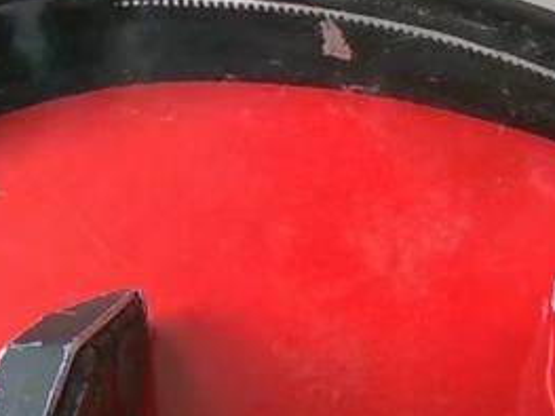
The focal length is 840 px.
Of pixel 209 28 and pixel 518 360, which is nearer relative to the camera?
pixel 518 360

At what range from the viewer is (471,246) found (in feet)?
0.392

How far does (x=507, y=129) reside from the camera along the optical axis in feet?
0.426

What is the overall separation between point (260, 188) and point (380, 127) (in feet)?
0.071

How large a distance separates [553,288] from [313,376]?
36 millimetres

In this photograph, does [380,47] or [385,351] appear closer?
[385,351]

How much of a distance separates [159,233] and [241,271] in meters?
0.014

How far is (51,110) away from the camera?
13.4 centimetres

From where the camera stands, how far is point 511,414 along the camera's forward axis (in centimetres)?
10.3

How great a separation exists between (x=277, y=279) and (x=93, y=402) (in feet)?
0.148

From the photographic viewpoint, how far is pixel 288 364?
10.7 cm

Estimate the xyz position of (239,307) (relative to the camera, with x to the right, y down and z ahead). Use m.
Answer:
(-0.005, 0.014, 0.112)

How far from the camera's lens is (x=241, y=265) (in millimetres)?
117

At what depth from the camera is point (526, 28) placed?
129 millimetres

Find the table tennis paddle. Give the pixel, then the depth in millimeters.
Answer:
[300,402], 104 millimeters

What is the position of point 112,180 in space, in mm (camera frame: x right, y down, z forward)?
(-25, -4, 128)

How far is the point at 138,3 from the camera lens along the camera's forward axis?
0.134 m

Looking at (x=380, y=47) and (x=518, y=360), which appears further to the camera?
(x=380, y=47)
